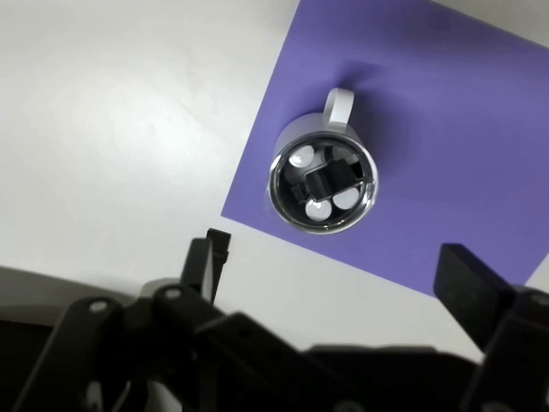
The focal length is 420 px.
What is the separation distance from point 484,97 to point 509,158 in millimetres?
66

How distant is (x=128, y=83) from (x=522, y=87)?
14.60 inches

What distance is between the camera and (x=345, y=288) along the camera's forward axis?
1.586 feet

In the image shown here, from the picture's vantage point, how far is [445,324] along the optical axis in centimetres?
49.4

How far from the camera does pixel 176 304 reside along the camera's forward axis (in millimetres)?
109

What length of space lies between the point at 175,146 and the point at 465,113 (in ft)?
0.93

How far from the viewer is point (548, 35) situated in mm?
381

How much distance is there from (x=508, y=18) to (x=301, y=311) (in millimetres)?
355

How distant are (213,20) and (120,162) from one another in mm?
174

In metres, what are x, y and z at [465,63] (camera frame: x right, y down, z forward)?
(0.171, -0.129, 0.392)

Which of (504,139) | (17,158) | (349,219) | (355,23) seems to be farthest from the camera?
(17,158)

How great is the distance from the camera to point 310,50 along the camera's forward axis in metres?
0.39

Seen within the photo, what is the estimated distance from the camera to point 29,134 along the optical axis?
0.43 m

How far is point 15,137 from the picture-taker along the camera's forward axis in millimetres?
437

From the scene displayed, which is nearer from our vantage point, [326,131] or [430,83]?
[326,131]

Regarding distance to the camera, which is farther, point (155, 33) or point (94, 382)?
point (155, 33)

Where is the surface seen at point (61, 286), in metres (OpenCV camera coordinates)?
(-0.265, 0.101, 0.504)

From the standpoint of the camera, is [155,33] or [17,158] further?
[17,158]

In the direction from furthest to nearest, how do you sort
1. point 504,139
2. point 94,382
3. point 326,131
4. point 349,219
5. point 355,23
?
point 504,139 > point 355,23 > point 349,219 > point 326,131 > point 94,382

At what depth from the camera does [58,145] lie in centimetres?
43.8

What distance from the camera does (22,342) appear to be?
1.518 ft

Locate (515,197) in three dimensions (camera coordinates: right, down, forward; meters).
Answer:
(0.239, -0.009, 0.435)

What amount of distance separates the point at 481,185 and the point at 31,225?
494mm
